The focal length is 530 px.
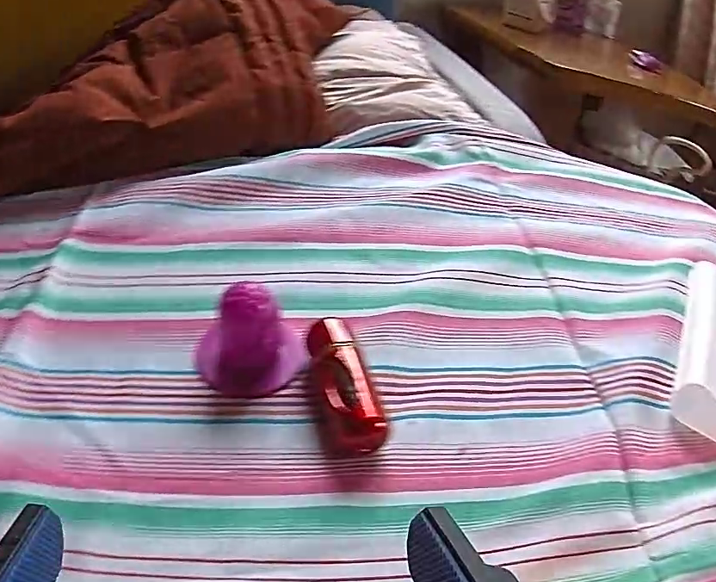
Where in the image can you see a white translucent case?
[710, 355]

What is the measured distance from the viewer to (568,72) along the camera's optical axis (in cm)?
74.1

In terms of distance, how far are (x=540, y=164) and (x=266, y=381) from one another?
35.4 centimetres

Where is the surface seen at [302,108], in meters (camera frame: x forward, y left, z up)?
(0.463, 0.044, 0.167)

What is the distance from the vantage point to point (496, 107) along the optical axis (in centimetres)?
62.6

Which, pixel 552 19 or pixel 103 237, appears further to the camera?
pixel 552 19

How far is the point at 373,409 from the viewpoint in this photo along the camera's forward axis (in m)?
0.23

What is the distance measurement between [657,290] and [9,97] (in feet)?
3.32

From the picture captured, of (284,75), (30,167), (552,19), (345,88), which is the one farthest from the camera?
(552,19)

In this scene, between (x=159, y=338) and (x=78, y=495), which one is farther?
(x=159, y=338)

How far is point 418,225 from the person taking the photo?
1.231ft

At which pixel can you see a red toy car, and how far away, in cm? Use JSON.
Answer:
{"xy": [344, 387], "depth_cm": 23.5}

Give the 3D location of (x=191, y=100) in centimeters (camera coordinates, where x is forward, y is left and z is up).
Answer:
(41.4, 13.2, 16.6)

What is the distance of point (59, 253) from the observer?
0.31 m

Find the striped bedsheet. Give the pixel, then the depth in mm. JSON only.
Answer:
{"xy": [237, 245], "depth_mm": 341}

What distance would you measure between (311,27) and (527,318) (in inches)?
17.71

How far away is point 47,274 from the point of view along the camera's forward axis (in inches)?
11.57

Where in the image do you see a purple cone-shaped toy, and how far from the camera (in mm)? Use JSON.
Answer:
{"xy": [242, 345], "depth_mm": 249}

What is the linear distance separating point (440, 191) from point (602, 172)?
0.21 meters

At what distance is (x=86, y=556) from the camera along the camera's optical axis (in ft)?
0.57

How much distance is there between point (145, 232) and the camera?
1.118 feet
